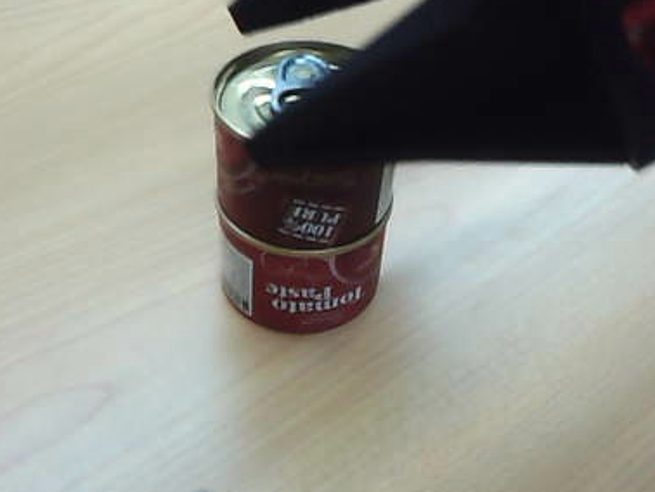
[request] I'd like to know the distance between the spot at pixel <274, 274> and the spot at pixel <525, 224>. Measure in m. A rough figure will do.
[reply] 0.11 m
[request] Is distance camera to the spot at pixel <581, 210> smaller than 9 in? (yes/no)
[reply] No
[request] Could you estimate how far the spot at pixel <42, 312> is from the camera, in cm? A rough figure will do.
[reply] 25 cm
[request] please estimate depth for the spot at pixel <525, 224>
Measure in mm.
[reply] 290 mm
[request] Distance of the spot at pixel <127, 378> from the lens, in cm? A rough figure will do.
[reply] 23 cm
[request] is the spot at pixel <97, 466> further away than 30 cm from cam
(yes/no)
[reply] No
